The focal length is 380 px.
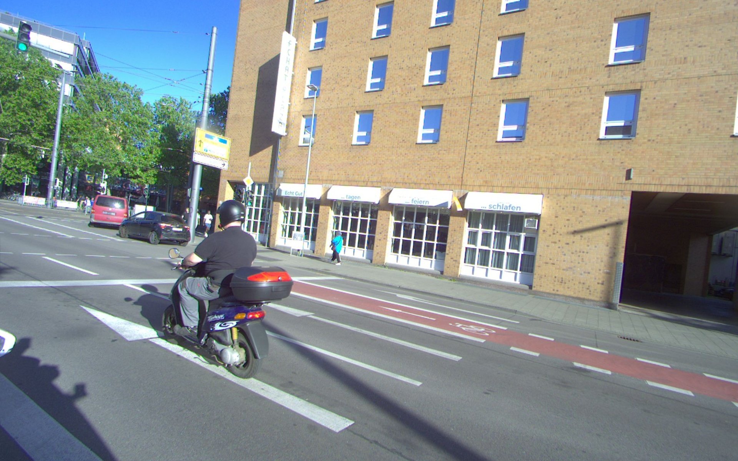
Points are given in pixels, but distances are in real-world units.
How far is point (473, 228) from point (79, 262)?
1431 cm

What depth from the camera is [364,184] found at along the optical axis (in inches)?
789

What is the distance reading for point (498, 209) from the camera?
52.7ft

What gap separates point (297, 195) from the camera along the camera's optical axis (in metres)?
22.0

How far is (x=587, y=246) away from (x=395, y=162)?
938 cm

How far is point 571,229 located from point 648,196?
345 cm

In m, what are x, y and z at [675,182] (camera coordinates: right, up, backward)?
(10.73, 1.97, -13.37)

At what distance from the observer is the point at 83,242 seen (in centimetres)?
1463

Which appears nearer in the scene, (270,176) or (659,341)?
(659,341)

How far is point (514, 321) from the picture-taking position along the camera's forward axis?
993 centimetres

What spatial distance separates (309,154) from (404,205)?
19.1ft

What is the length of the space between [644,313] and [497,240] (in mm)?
5835

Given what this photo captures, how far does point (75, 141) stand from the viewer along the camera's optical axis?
5380 centimetres

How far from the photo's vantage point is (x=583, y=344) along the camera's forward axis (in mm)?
8067

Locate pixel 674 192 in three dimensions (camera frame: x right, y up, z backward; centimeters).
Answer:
(1068, 165, -1334)

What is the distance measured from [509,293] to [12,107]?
196 feet

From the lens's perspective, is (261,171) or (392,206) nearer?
(392,206)

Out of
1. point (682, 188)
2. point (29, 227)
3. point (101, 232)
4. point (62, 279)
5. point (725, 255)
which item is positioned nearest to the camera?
point (62, 279)

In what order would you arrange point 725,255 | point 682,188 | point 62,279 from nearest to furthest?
point 62,279 < point 682,188 < point 725,255

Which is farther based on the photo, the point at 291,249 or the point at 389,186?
the point at 291,249

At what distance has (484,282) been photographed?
16.6 meters

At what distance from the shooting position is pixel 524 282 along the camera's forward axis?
16.0 meters

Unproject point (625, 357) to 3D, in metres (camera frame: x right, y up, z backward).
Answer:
(4.99, -2.19, -7.42)
